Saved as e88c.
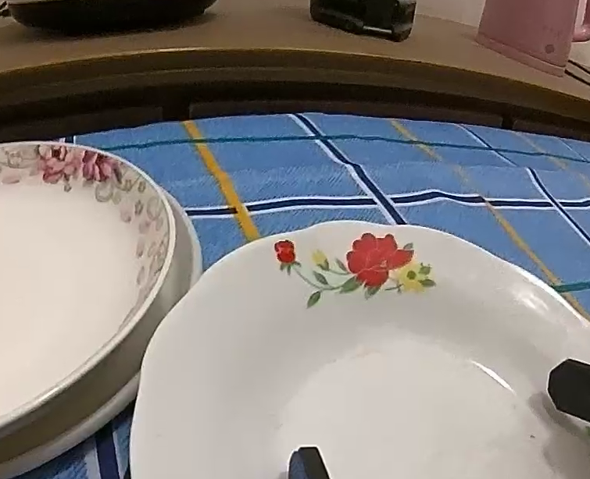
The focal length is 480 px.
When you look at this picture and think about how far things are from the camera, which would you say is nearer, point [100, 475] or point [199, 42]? point [100, 475]
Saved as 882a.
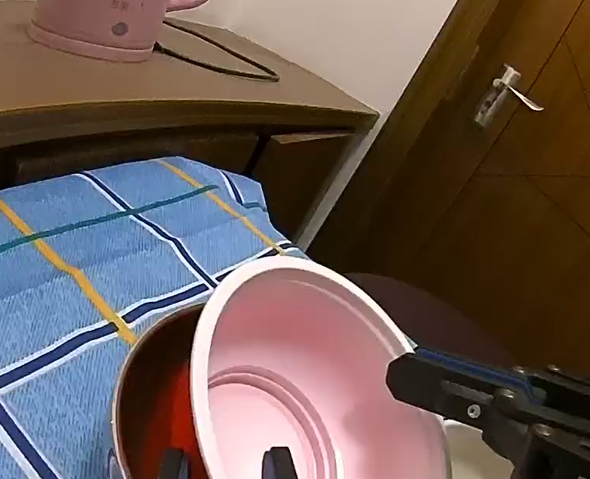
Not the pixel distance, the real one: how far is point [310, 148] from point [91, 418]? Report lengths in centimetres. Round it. 57 centimetres
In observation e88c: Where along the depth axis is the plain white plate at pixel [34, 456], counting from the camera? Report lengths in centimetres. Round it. 11 centimetres
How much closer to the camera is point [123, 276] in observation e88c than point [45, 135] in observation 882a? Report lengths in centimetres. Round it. 13 centimetres
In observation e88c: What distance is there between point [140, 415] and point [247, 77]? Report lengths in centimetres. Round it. 30 centimetres
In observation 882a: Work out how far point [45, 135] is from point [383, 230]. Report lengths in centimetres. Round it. 89 centimetres
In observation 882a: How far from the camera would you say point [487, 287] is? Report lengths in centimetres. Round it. 104 centimetres
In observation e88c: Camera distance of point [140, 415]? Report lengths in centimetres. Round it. 10 centimetres
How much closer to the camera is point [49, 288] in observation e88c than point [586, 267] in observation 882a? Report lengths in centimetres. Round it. 74 centimetres
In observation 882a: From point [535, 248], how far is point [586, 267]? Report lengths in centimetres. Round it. 12 centimetres
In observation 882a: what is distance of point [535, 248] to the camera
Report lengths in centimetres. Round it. 97 centimetres
